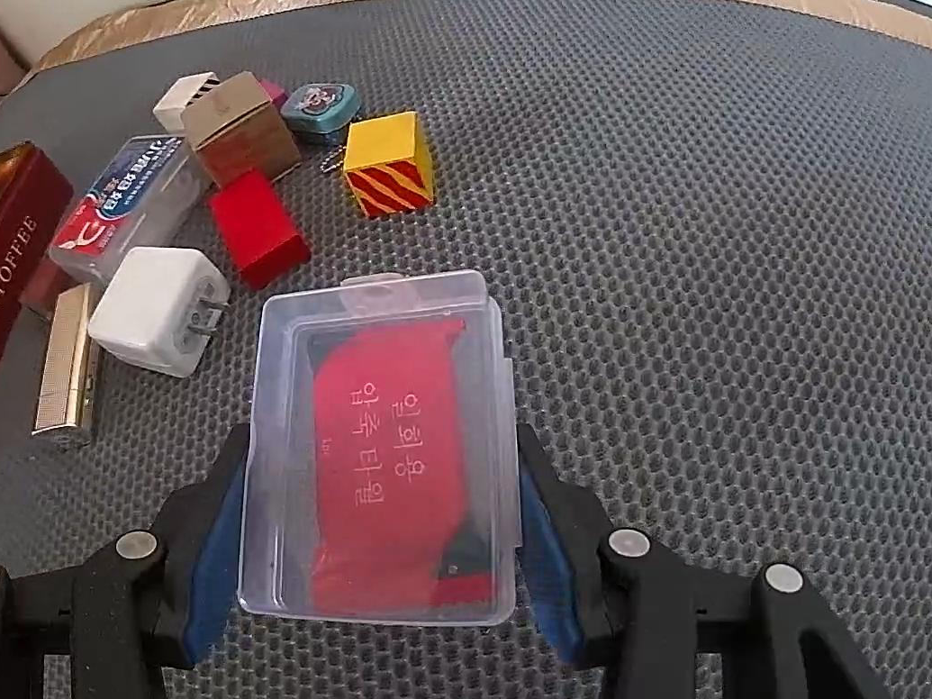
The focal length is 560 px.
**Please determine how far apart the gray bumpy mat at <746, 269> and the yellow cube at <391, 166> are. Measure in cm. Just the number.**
13.3

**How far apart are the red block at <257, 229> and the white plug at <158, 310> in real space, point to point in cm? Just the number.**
5.4

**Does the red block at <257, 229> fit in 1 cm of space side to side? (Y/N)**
N

